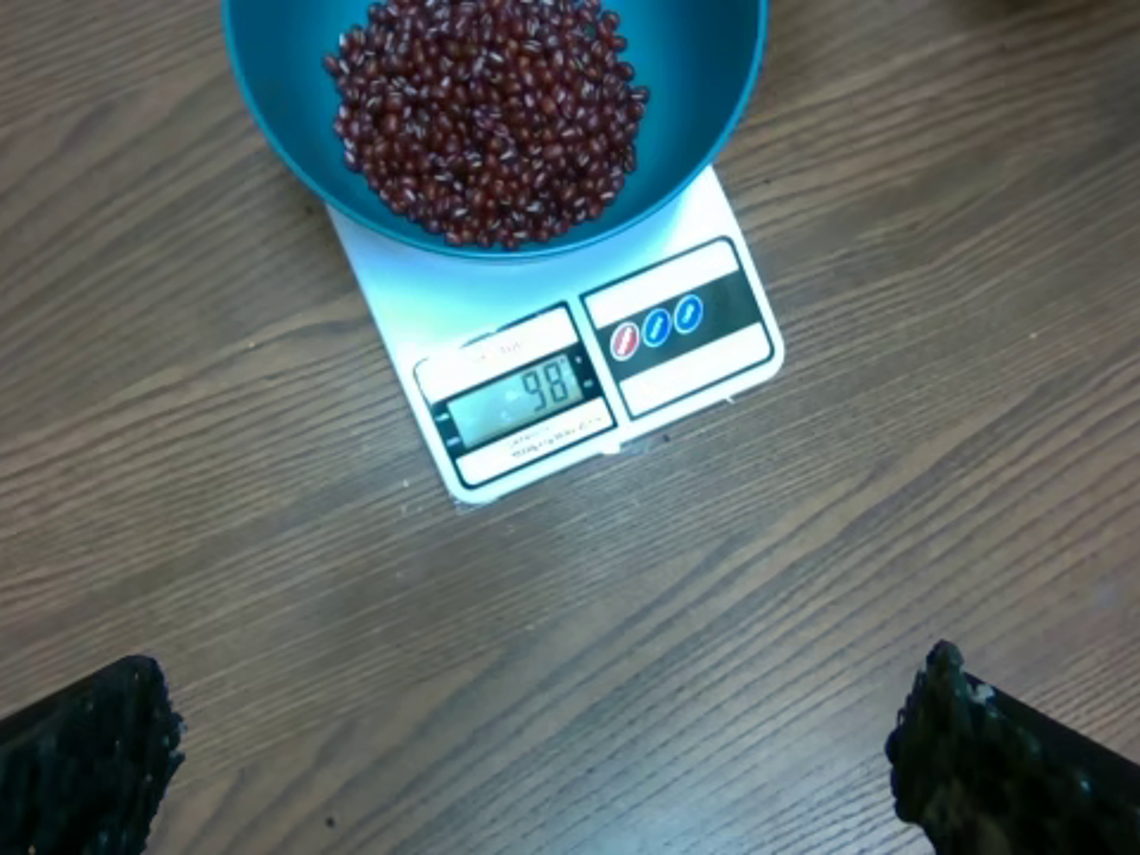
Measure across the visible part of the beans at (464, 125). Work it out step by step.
Real size ≈ 11.4 cm
Opposite edges: (336, 125), (640, 125)
Apparent size = 640 - 336 = 304 px
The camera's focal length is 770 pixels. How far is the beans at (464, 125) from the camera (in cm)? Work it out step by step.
Depth = focal length × real size / apparent size = 770 × 11.4 / 304 = 28.9 cm
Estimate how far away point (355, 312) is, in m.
0.330
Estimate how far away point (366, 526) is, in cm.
32.6
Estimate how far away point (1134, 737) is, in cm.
34.0
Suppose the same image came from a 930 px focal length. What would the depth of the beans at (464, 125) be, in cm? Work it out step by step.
Depth = focal length × real size / apparent size = 930 × 11.4 / 304 = 34.9 cm
